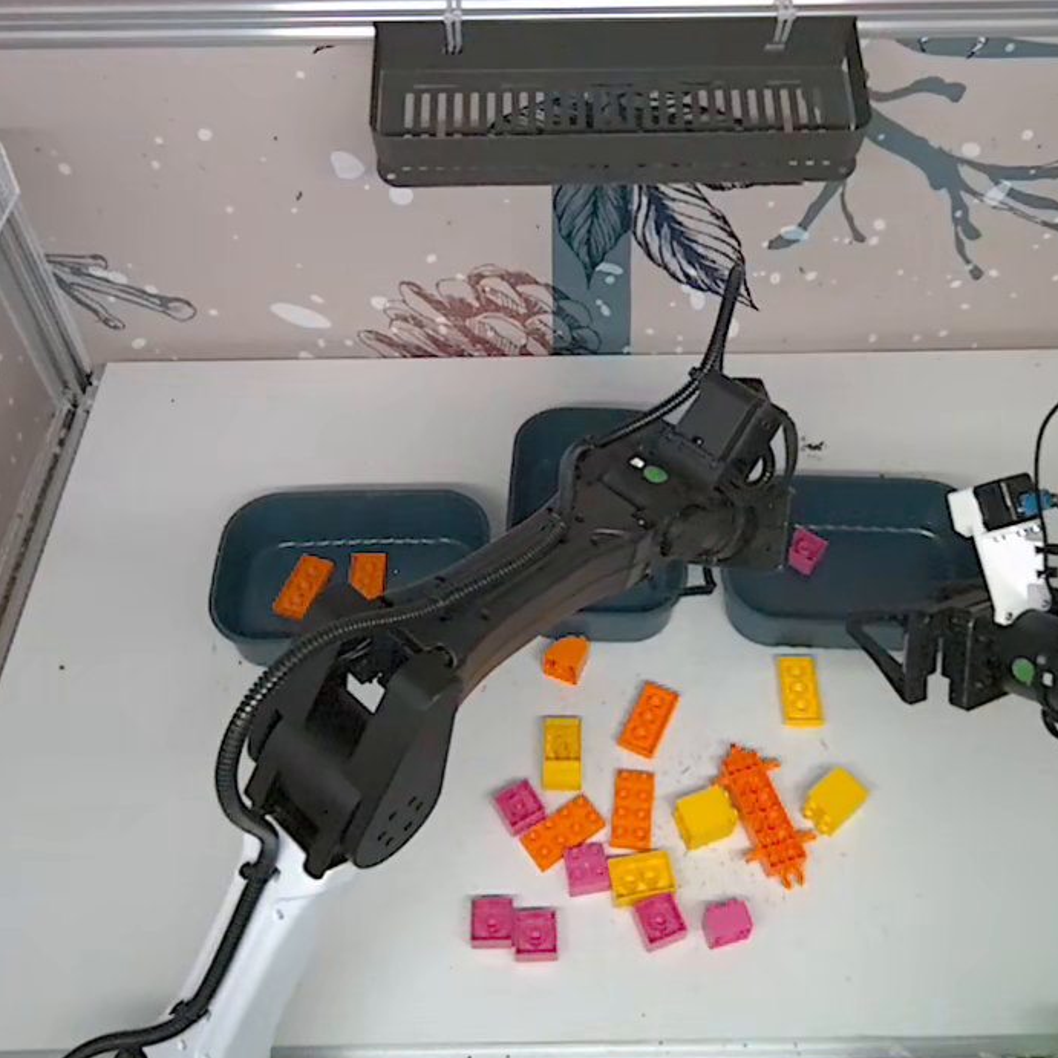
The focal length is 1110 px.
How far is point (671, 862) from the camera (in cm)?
87.9
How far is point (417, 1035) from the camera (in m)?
0.820
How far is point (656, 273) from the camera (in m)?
1.215
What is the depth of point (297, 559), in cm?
106.4
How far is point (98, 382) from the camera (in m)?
1.268
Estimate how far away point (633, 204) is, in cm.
115.4
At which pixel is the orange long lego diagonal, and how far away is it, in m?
(576, 821), 0.897 m
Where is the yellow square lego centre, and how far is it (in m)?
(705, 818), 0.884 m
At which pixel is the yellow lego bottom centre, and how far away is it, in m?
(639, 876), 0.871 m
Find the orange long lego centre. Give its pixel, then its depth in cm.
(633, 786), 92.2 cm
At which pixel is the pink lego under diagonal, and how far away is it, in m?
(587, 862), 0.872 m
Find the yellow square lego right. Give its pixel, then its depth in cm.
(832, 806), 89.6 cm
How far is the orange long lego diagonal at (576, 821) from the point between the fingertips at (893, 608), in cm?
30.4
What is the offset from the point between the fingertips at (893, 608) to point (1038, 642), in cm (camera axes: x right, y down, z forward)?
5.4, 0.6, -11.8
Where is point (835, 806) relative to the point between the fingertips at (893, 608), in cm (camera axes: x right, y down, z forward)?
-2.1, 17.1, 8.4
